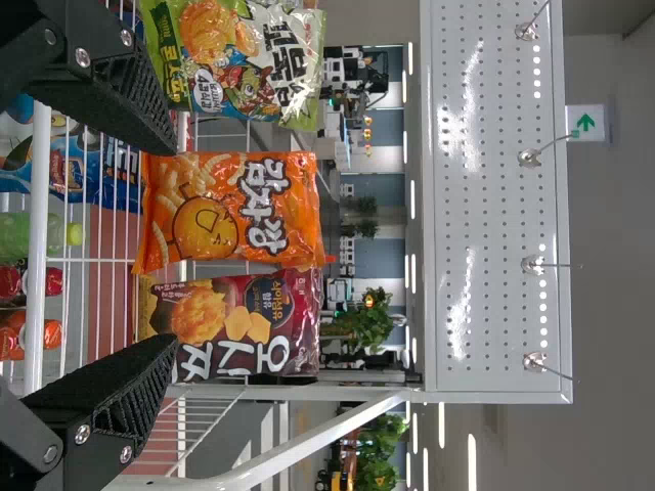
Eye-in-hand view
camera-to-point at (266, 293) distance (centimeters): 51.3
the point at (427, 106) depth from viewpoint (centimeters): 54.8
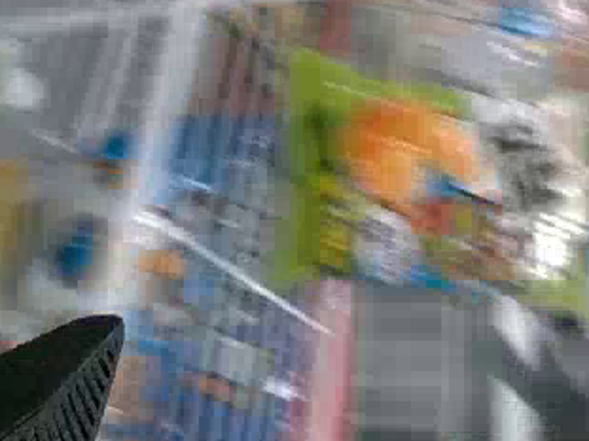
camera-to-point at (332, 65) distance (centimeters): 51.2
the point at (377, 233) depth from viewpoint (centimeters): 49.9
